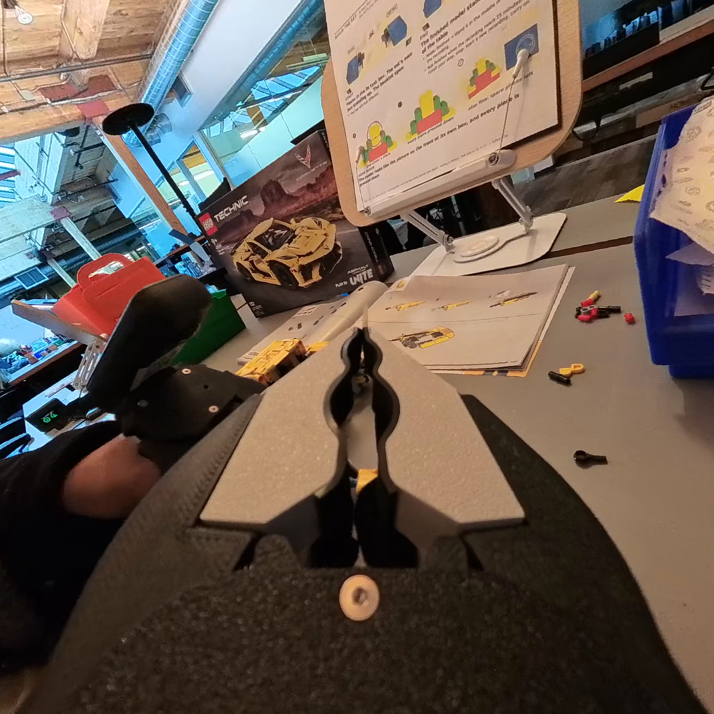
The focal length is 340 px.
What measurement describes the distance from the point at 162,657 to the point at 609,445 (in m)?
0.232

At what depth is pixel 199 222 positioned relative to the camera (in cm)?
77.2

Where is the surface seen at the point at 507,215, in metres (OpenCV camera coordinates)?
(1.073, -0.999, 2.384)

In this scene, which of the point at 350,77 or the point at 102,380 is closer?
the point at 102,380

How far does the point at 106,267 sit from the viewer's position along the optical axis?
1195mm

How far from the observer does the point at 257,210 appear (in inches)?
26.57

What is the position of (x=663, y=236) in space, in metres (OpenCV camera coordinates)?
(0.181, -0.071, 0.196)

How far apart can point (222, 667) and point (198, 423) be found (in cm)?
20.1

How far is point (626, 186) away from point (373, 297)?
260.0 centimetres

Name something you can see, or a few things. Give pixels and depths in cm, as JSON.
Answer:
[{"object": "blue plastic bin", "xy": [702, 303], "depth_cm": 18.9}, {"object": "yellow car", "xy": [286, 246], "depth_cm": 69.3}]

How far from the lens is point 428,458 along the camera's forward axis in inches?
2.97

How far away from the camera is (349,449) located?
30.0cm

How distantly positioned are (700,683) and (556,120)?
16.21 inches

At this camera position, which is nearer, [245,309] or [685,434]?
[685,434]

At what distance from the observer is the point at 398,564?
18.9 cm

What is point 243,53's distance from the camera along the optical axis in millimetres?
4057

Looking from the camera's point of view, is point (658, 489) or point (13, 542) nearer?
point (658, 489)

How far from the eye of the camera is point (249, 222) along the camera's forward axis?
27.67 inches
